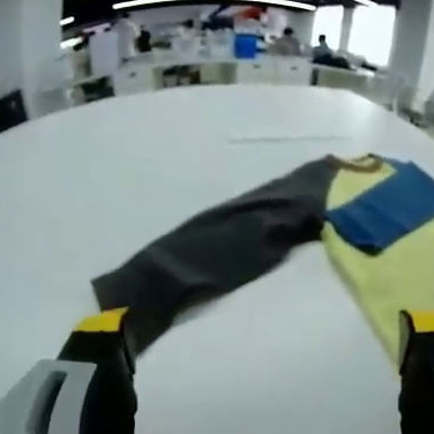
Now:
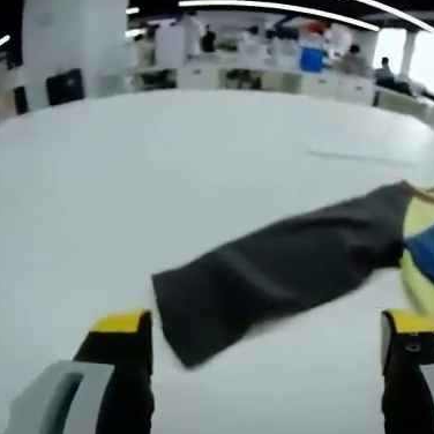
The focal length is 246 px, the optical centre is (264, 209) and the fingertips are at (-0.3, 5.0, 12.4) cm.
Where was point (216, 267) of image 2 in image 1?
[146, 265]
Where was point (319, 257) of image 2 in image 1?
[237, 242]
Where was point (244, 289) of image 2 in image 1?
[169, 281]
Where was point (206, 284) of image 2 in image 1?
[138, 282]
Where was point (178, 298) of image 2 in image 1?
[116, 298]
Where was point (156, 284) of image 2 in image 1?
[96, 288]
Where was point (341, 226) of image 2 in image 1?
[259, 209]
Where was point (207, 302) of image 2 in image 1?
[140, 298]
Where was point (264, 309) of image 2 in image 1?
[184, 298]
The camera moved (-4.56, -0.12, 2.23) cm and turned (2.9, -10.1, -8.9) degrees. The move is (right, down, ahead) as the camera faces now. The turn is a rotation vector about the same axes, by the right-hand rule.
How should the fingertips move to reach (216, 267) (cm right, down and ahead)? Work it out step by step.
Same point in image 1: (146, 265)
Lens distortion: too large to triangulate
Depth by eye ≈ 22.6 cm
Right of the camera = (x − centre x) × depth / focal length = (216 − 264) × 22.6 / 246 = -4.4 cm
Down from the camera = (y − centre y) × depth / focal length = (267 − 209) × 22.6 / 246 = 5.3 cm
From the fingertips = (right, down, depth) − fingertips = (-4.4, 5.3, 22.6) − (-0.3, 5.0, 12.4) = (-4.1, 0.3, 10.2) cm
Would closing now pinch that exact spot? no
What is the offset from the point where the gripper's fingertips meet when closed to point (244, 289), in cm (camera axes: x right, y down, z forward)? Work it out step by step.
Same point in image 1: (169, 281)
Lens distortion: too large to triangulate
Depth by eye ≈ 20.7 cm
Right of the camera ≈ -1.8 cm
Down from the camera ≈ 6.9 cm
From the fingertips = (right, down, depth) − fingertips = (-1.8, 6.9, 20.7) − (-0.3, 5.0, 12.4) = (-1.5, 1.9, 8.3) cm
Would closing now pinch that exact spot? no
